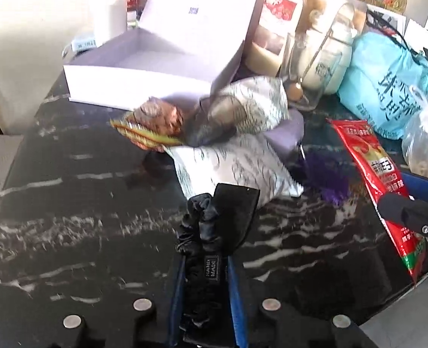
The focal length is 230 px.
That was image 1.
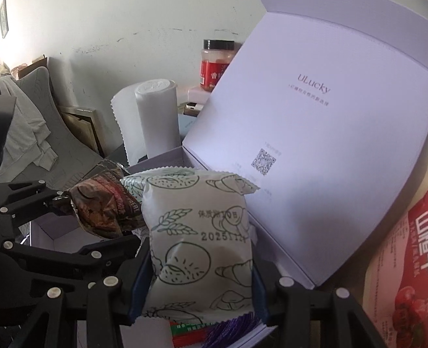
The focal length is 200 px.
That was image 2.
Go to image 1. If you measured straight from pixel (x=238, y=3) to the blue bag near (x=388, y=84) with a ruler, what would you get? 35.6 centimetres
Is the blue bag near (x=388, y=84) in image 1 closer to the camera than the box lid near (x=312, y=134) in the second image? nope
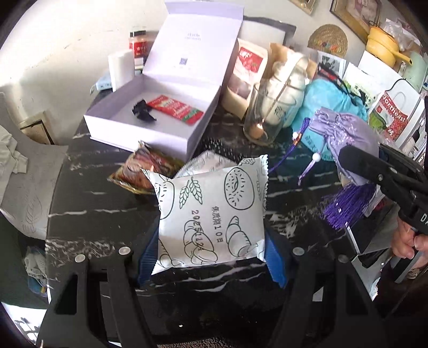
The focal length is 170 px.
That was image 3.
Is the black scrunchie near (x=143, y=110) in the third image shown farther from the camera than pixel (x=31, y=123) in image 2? nope
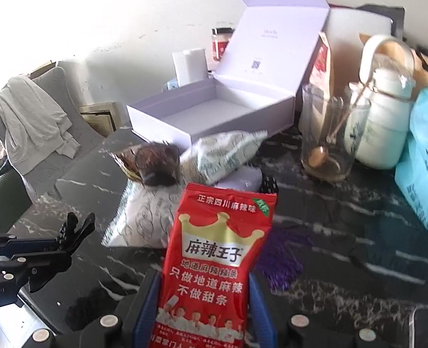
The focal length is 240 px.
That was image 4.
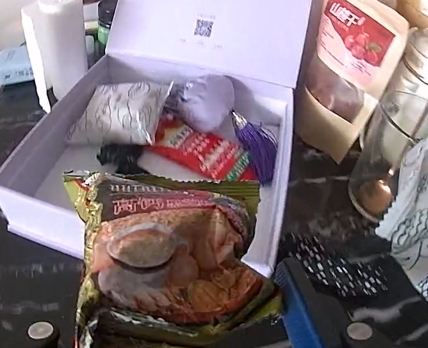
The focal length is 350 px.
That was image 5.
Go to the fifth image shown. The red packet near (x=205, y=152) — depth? 39.3 centimetres
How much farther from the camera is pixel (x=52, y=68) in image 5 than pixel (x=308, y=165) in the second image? 25.9 centimetres
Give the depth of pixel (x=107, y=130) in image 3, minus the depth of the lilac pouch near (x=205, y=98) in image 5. -12.0 centimetres
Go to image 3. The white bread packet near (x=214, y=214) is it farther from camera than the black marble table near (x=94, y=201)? nope
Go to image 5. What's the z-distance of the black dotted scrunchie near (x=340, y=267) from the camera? 29.4 centimetres
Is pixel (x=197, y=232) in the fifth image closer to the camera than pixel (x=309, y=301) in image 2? nope
